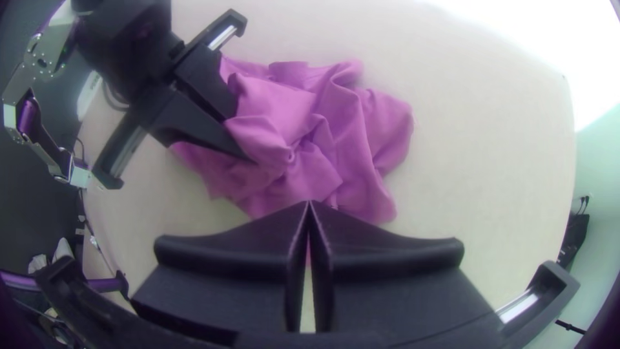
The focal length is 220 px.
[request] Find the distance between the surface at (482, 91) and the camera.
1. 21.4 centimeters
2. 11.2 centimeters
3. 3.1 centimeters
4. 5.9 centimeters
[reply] 1
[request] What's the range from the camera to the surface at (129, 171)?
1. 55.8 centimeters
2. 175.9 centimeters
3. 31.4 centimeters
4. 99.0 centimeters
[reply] 3
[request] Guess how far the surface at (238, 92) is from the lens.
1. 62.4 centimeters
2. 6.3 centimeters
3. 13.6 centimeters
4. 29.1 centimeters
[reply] 3
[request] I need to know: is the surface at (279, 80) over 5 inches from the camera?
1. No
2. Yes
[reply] 2
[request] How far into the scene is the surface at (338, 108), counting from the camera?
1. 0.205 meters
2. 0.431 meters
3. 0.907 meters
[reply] 1
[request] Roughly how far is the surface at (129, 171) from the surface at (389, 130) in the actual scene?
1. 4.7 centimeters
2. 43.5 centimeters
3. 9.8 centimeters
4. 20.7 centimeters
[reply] 2
